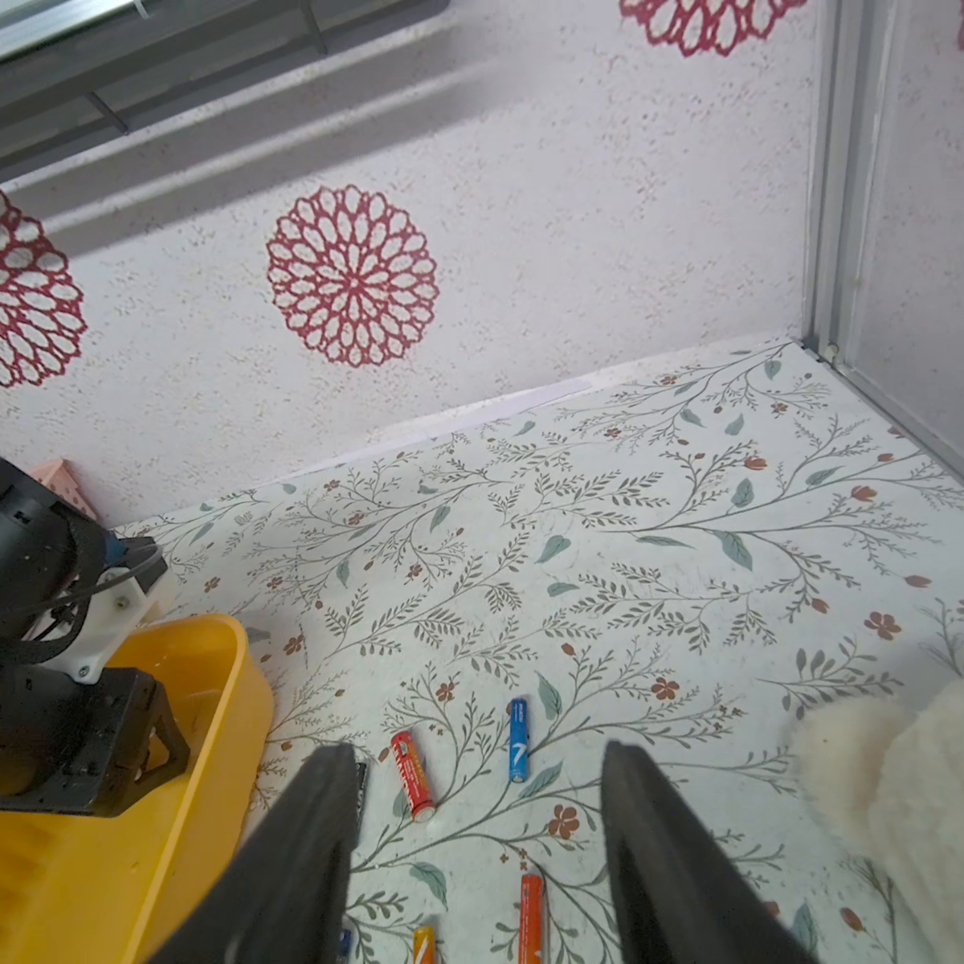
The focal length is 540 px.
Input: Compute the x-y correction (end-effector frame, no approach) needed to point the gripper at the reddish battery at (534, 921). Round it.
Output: You point straight at the reddish battery at (534, 921) after moving 1 inch right and 8 inches down.
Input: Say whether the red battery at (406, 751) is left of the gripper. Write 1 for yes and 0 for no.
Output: 1
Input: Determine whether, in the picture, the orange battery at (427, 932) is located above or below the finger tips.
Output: The orange battery at (427, 932) appears below the finger tips in the picture.
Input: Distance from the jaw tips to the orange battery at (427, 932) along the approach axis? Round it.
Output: The fingertips would draw even with the orange battery at (427, 932) after a forward move of 3 inches.
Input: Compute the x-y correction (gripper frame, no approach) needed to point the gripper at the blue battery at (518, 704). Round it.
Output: The sideways and vertical offset from the gripper's axis to the blue battery at (518, 704) is 1 inch right and 7 inches down.
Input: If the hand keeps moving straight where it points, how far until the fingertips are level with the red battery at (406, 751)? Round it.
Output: For the fingertips to be even with the red battery at (406, 751), the arm must advance 6 inches.
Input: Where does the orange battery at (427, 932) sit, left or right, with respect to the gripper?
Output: Relative to the gripper, the orange battery at (427, 932) is on the left.
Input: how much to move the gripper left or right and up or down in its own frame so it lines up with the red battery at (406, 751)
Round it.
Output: The alignment correction needed for the red battery at (406, 751) in gripper coordinates is 2 inches left and 8 inches down.
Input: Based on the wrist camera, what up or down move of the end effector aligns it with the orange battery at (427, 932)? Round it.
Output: Seen from the wrist camera, the orange battery at (427, 932) sits off the gripper axis vertically, at 8 inches down.
